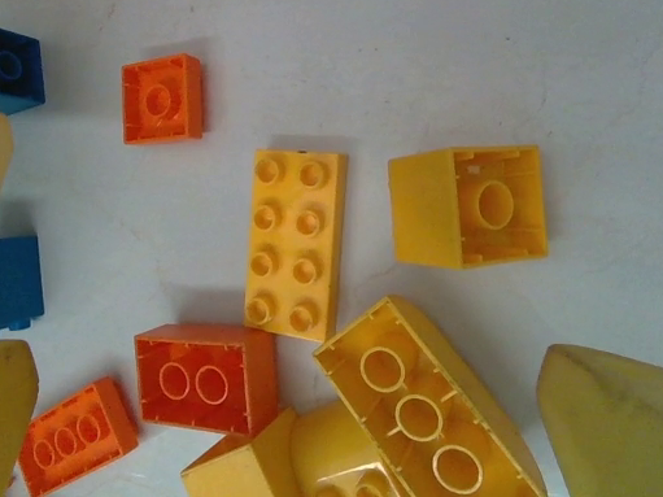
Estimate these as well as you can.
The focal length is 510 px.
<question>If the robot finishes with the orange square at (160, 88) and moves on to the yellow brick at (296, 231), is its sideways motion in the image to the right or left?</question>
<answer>right</answer>
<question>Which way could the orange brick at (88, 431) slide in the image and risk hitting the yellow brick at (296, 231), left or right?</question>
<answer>right</answer>
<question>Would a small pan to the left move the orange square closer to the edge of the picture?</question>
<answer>no</answer>
